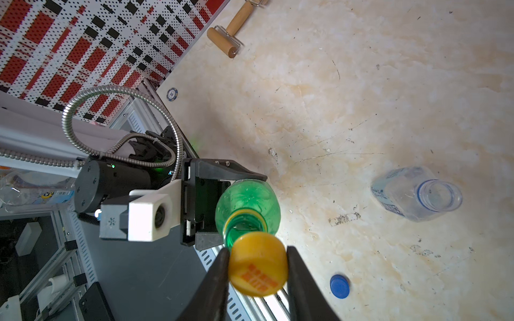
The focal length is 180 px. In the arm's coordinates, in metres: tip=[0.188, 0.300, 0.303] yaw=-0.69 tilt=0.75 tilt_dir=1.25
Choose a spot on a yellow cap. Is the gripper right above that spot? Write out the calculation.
Yellow cap: pixel (259, 263)
Where the gripper would land: (259, 260)
Gap right in the image ≈ 0.004 m
Gap up in the image ≈ 0.003 m
Image right, in the arm's axes = (cos(yaw), sin(yaw)) = (cos(-0.69), sin(-0.69)) = (0.771, -0.637)
Image up, in the arm's axes = (-sin(yaw), cos(yaw)) = (0.637, 0.771)
Move = gap right × image right + gap up × image up = 0.004 × (0.771, -0.637) + 0.003 × (0.637, 0.771) = (0.005, 0.000) m
New position = tip + move = (0.188, 0.300) + (0.005, 0.000) = (0.193, 0.300) m
Length of the move = √(0.005² + 0.000²) = 0.005 m
Lined up (within 0.02 m)? 0.005 < 0.02, so yes
